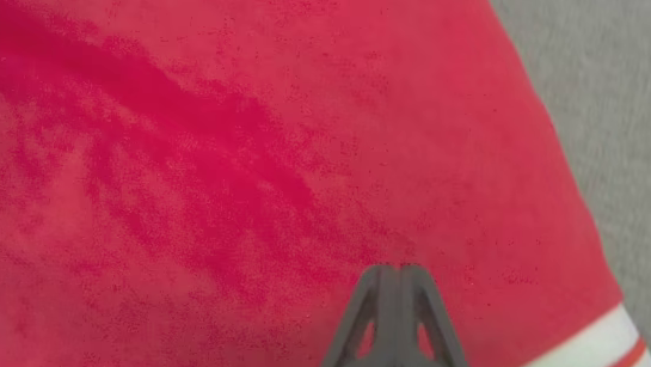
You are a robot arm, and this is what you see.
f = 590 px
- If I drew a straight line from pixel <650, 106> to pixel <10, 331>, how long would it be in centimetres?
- 21.9 centimeters
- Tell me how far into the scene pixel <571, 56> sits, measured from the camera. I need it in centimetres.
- 22.0 centimeters
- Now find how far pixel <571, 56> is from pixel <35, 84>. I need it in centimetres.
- 18.3 centimeters
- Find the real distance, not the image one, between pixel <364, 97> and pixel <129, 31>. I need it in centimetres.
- 6.4 centimeters
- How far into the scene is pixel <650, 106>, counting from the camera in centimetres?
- 21.4 centimeters
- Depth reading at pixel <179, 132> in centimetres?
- 16.1 centimeters
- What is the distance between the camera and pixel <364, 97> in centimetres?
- 16.3 centimeters
